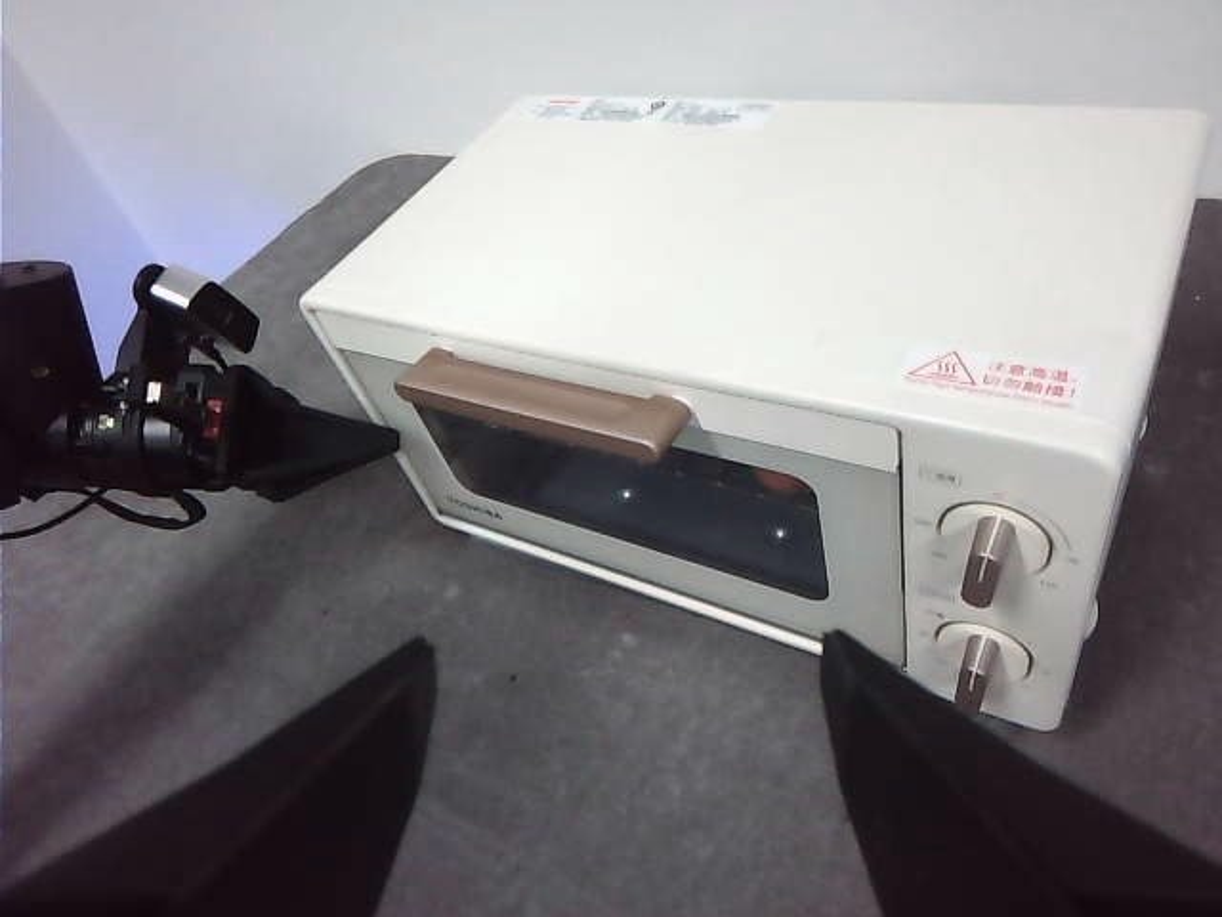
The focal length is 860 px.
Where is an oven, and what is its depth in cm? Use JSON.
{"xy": [764, 230], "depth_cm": 36.9}
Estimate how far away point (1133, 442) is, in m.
0.268
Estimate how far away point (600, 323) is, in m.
0.351
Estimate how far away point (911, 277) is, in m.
0.325
